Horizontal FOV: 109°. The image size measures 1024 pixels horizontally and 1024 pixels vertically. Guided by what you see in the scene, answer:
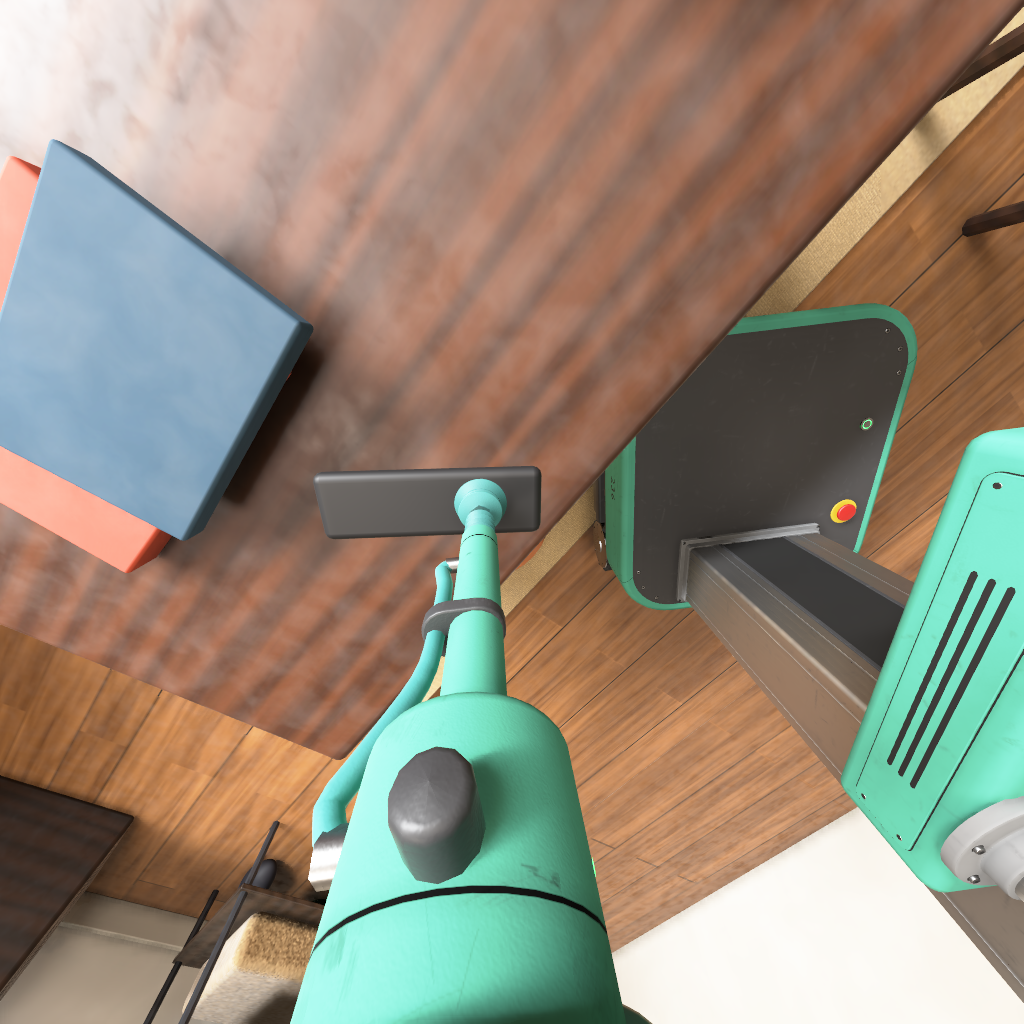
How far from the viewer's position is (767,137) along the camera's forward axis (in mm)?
279

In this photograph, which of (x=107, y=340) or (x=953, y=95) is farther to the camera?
(x=953, y=95)

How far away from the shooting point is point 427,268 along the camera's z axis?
0.30 m

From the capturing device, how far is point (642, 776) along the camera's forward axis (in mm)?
1379

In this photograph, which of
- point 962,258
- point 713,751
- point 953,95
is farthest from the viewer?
point 713,751

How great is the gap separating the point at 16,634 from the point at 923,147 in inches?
94.17

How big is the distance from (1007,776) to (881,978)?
2101 millimetres

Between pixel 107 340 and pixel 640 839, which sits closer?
pixel 107 340

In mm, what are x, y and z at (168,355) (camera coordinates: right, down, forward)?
(-247, -113, 259)

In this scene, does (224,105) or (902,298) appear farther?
(902,298)

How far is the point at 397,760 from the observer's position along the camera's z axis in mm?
63

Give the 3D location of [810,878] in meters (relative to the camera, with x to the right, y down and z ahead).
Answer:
(1.275, 1.565, 1.534)

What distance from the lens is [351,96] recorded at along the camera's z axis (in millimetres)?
257

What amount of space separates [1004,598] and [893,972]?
217.5 centimetres

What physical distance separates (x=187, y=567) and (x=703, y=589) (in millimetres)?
748

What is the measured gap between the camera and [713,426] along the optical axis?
0.61m

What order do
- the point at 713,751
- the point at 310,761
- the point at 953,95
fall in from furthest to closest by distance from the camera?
the point at 713,751 > the point at 310,761 > the point at 953,95

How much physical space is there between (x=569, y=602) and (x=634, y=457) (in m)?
0.56

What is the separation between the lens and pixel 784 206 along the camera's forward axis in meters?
0.30

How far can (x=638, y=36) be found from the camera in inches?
9.99

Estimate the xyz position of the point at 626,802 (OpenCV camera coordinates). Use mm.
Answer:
(458, 1161, 1436)

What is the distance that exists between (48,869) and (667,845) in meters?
2.18

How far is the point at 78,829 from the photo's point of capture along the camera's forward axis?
1190 mm
